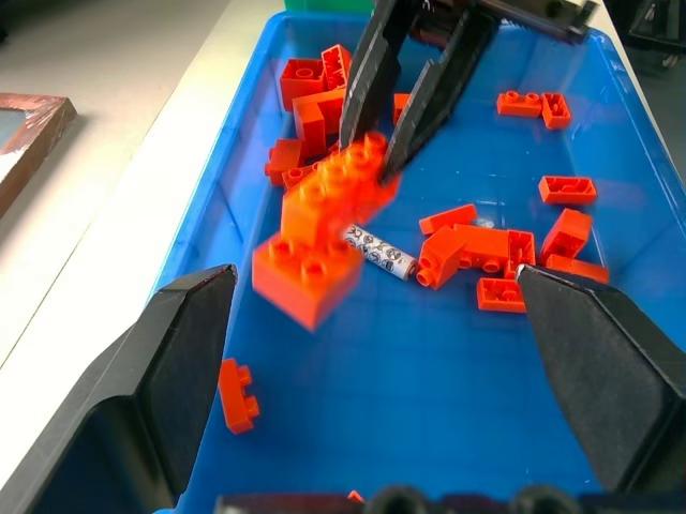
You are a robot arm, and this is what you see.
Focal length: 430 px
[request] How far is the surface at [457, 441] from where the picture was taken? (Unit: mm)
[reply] 185 mm
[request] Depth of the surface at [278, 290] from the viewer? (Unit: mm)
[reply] 147 mm
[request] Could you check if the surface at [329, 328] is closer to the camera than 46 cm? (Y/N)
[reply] Y
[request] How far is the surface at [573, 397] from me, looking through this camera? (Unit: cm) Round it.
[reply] 8 cm
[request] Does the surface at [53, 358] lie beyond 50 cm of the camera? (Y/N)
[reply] N
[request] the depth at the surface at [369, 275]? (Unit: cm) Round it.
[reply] 23 cm
